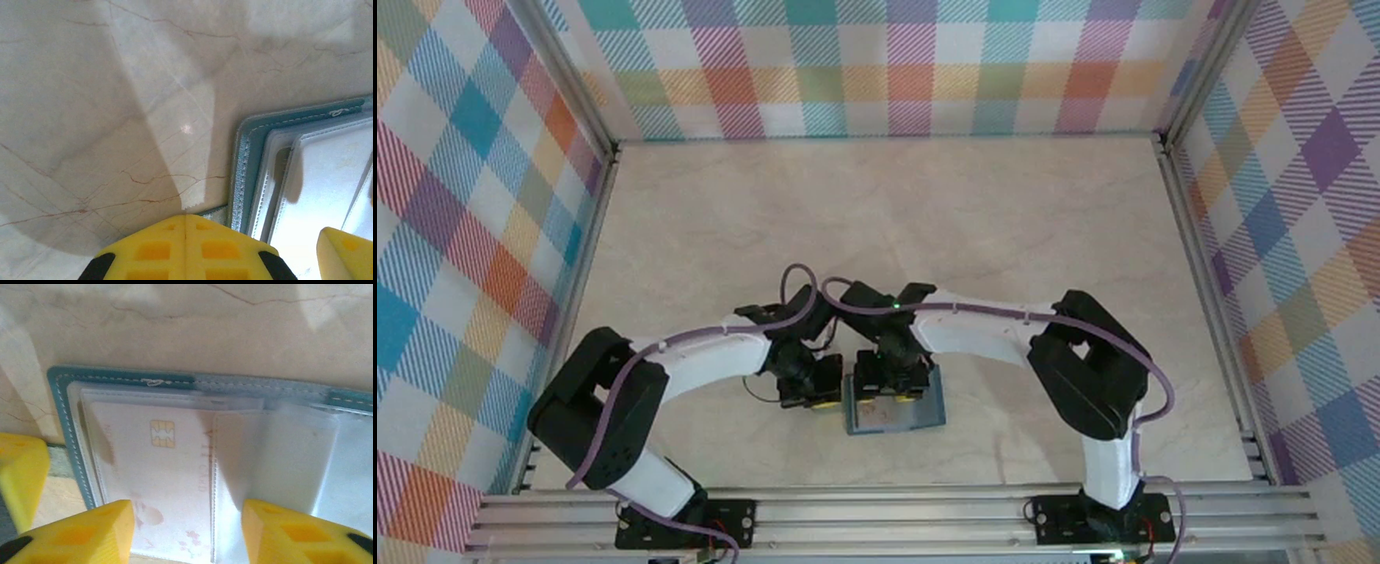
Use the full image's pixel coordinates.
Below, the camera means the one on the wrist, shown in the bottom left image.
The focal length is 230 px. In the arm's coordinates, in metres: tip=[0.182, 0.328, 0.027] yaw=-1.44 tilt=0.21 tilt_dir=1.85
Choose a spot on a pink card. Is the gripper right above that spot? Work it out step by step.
Pink card: at (158, 477)
Spot straight below the gripper: (190, 500)
Gap right in the image ≈ -0.014 m
Gap up in the image ≈ 0.011 m
Image right, in the arm's axes = (cos(yaw), sin(yaw)) = (cos(-1.44), sin(-1.44)) = (0.130, -0.991)
Image up, in the arm's axes = (-sin(yaw), cos(yaw)) = (0.991, 0.130)
Move = gap right * image right + gap up * image up = -0.014 * (0.130, -0.991) + 0.011 * (0.991, 0.130) = (0.009, 0.015) m
New position = tip + move = (0.182, 0.328) + (0.009, 0.015) = (0.191, 0.343) m
Length of the move = sqrt(0.009^2 + 0.015^2) = 0.017 m
Lined up (within 0.02 m)? 0.017 < 0.02, so yes
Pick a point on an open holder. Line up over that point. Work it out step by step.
Open holder: at (65, 400)
Spot straight below the gripper: (190, 500)
Gap right in the image ≈ -0.052 m
Gap up in the image ≈ 0.040 m
Image right, in the arm's axes = (cos(yaw), sin(yaw)) = (cos(-1.44), sin(-1.44)) = (0.130, -0.991)
Image up, in the arm's axes = (-sin(yaw), cos(yaw)) = (0.991, 0.130)
Move = gap right * image right + gap up * image up = -0.052 * (0.130, -0.991) + 0.040 * (0.991, 0.130) = (0.033, 0.057) m
New position = tip + move = (0.182, 0.328) + (0.033, 0.057) = (0.215, 0.385) m
Length of the move = sqrt(0.033^2 + 0.057^2) = 0.066 m
Lined up before moving (within 0.02 m)? 0.066 >= 0.02, so no
